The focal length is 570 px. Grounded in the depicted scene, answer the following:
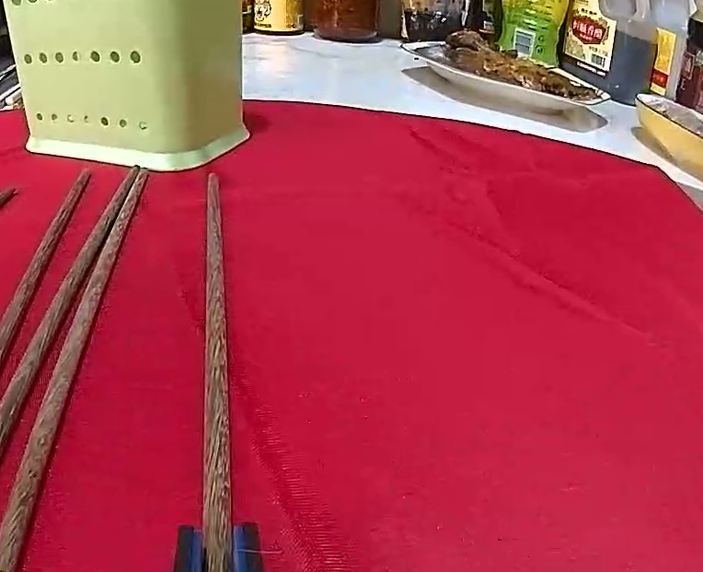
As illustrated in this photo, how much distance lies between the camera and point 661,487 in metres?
0.160

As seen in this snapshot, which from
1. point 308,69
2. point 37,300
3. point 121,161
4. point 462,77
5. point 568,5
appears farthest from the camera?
point 568,5

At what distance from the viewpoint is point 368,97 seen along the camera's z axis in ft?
1.575

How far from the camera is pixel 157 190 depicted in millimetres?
282

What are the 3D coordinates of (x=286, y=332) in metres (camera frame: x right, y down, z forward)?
(-0.023, 0.016, 0.196)

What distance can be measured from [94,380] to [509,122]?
42.0 cm

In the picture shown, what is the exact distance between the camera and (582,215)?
31.9cm

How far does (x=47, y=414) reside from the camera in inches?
5.68

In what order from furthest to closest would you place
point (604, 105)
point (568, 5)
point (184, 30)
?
point (568, 5) > point (604, 105) > point (184, 30)

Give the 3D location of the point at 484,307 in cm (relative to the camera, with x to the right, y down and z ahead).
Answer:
(5.4, 0.7, 22.4)

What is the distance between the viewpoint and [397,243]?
255mm

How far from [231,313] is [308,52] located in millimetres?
532

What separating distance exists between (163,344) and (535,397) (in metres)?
0.129

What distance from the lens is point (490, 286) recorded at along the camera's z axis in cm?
23.8

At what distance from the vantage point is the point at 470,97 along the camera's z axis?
0.525 metres

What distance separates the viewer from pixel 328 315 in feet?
0.677

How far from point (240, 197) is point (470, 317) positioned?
0.426 feet

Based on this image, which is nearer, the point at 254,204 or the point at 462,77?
the point at 254,204

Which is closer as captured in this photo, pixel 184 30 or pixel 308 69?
pixel 184 30

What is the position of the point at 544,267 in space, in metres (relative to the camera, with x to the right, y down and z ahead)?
(0.091, -0.012, 0.258)

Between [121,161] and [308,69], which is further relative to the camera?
[308,69]

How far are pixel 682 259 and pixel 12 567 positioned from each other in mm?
354

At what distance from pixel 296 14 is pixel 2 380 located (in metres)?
0.710
